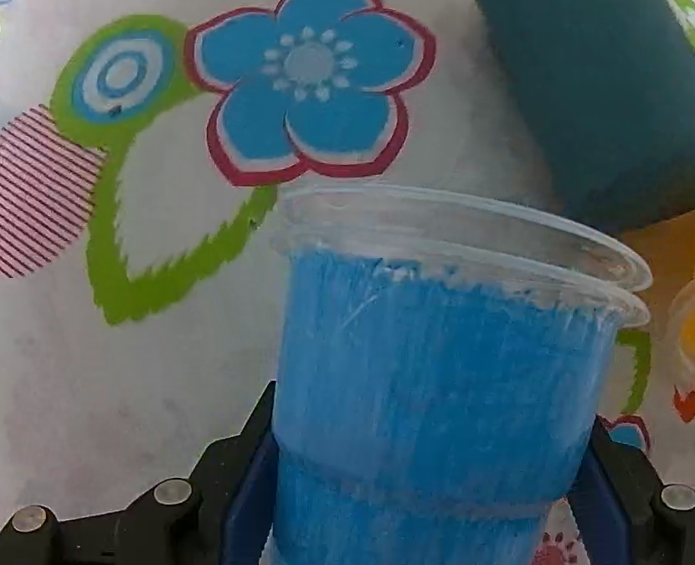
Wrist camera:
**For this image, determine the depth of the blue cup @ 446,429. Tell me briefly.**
Somewhere near 0.071 metres.

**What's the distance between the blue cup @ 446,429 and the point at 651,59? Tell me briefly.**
Somewhere around 0.123 metres.

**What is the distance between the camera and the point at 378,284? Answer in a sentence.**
It's roughly 0.073 metres from the lens.

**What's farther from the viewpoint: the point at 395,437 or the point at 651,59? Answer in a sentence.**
That would be the point at 651,59.

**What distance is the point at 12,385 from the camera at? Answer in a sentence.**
The point at 12,385 sits about 0.129 metres away.

